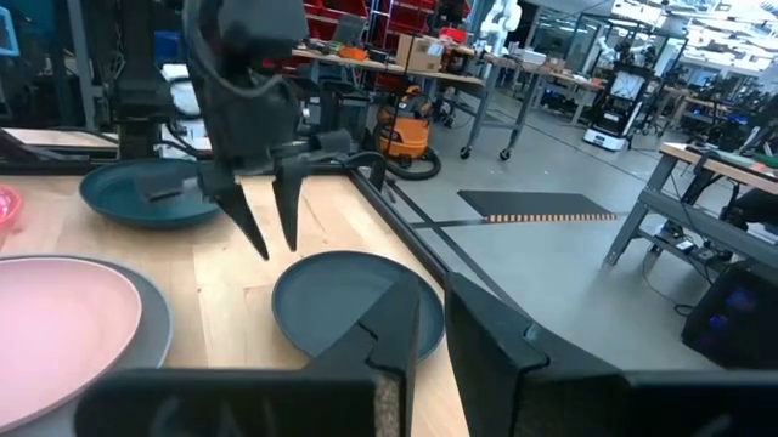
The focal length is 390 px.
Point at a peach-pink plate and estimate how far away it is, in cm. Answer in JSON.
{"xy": [68, 299], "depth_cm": 37.2}
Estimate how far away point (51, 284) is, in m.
0.38
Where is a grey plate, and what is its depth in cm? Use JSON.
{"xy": [144, 353], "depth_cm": 33.6}
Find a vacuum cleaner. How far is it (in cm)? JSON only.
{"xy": [404, 117], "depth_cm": 311.8}
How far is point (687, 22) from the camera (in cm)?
491.2
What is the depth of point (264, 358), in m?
0.37
